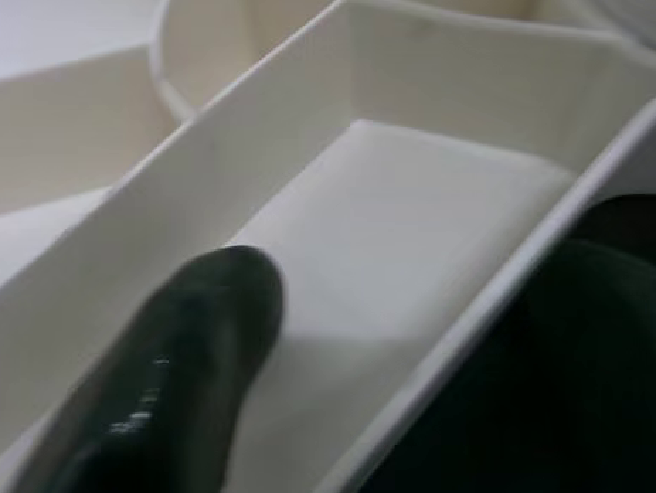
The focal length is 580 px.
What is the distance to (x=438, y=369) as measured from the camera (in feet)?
0.24

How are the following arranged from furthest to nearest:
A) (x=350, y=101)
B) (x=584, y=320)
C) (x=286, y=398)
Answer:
1. (x=350, y=101)
2. (x=286, y=398)
3. (x=584, y=320)

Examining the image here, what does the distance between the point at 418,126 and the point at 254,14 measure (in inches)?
1.92

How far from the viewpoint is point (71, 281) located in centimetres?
9.5

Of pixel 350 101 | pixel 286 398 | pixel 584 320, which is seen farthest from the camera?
pixel 350 101

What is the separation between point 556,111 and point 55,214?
0.10 metres

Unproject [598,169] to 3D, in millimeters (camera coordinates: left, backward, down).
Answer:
(-42, -89, -12)

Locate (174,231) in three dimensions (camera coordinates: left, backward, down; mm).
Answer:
(28, -109, -3)

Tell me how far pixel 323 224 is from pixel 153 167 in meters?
0.03

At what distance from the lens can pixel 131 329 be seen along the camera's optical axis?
7.1cm

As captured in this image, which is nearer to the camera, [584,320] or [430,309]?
[584,320]

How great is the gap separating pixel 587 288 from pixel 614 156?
25 mm

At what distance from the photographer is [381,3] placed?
123mm

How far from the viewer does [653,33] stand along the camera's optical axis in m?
0.10

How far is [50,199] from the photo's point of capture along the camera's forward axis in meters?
0.12

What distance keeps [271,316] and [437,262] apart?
34 millimetres

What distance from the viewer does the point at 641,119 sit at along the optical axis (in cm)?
8.3

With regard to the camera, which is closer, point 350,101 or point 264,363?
point 264,363

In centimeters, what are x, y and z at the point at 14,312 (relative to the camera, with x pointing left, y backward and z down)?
(4.8, -9.1, 1.0)

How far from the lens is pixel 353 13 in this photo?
123 millimetres

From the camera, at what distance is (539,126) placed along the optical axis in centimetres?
11.7

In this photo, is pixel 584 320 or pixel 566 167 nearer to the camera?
pixel 584 320

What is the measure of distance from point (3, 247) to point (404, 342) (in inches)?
3.21
